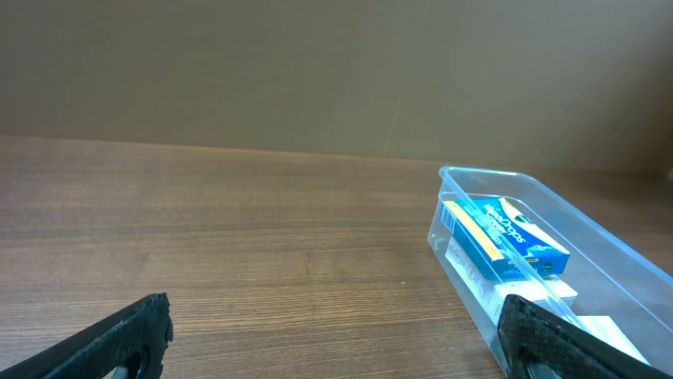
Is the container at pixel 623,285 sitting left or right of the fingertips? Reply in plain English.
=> Right.
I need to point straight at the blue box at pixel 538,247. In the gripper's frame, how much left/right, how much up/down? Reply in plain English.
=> To center the blue box at pixel 538,247 on the tool axis, the gripper moves 0.195 m right and 0.121 m down.
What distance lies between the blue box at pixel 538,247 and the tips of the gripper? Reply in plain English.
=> Roughly 0.304 m.
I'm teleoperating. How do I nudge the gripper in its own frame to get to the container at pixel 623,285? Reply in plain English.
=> Move the gripper 0.265 m right, 0.145 m down and 0.172 m forward.
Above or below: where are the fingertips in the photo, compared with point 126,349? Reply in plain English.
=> The fingertips appear above point 126,349 in the photo.
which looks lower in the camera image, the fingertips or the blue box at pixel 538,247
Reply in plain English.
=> In the camera image, the fingertips appear lower than the blue box at pixel 538,247.
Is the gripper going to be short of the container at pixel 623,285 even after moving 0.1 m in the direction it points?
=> Yes.
